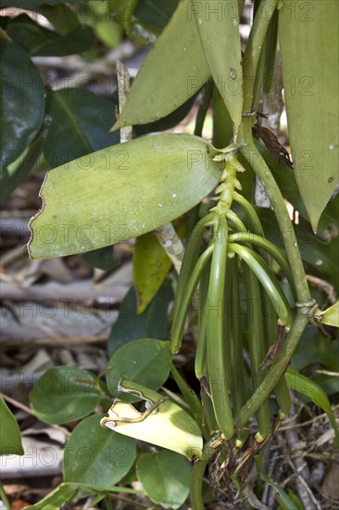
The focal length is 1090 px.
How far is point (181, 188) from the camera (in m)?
0.81
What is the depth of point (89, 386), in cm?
103.6
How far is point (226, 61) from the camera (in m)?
0.76
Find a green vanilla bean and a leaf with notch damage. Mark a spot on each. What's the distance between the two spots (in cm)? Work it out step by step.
Green vanilla bean: at (218, 334), depth ≈ 79.4 cm
Leaf with notch damage: at (120, 193), depth ≈ 80.4 cm
Gap across the image ≈ 12.6 cm
Depth gap = 80.4 − 79.4 = 1.0 cm
Distance = √(gap across the image² + depth gap²) = √(12.6² + 1.0²) = 12.6 cm
